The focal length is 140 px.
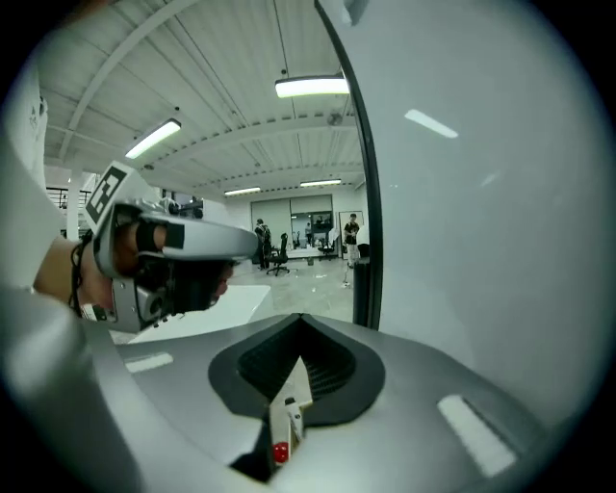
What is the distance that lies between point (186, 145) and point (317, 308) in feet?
12.293

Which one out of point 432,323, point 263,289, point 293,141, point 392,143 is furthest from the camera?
point 293,141

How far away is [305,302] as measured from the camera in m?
2.411

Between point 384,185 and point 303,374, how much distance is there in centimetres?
154.6

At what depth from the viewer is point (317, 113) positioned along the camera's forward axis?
1.765m

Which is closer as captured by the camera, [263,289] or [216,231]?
[216,231]

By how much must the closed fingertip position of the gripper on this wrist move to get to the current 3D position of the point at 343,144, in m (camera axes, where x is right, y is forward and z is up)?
(0.795, 2.599, 2.161)

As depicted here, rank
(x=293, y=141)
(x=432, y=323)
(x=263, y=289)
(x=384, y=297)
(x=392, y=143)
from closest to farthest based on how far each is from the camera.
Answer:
(x=432, y=323) < (x=392, y=143) < (x=384, y=297) < (x=263, y=289) < (x=293, y=141)

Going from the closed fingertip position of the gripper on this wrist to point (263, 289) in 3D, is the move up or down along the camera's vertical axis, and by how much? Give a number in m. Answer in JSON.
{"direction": "down", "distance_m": 0.489}

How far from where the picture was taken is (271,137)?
7.466 ft

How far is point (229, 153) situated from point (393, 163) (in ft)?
11.510

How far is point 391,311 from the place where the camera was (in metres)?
0.106

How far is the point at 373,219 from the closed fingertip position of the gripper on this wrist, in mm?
103

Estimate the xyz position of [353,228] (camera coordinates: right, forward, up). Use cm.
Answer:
(131.1, 388.1, 41.1)

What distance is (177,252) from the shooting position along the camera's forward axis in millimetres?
83

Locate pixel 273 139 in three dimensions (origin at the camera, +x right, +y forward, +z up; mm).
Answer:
(-605, 2345, 1956)

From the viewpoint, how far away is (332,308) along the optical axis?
7.104 feet

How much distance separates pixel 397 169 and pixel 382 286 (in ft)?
0.321

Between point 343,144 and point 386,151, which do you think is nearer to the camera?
point 386,151

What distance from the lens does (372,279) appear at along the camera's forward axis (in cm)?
13.2

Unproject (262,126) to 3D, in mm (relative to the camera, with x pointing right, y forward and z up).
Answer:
(-695, 1886, 1855)

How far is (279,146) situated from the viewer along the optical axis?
2.639 meters

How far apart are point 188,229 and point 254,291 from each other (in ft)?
5.552

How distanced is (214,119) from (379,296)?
2.771m

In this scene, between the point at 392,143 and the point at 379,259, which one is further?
the point at 379,259

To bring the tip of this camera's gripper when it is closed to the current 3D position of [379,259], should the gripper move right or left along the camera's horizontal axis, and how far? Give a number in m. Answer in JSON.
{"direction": "right", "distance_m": 0.074}

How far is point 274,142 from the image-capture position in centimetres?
245.7
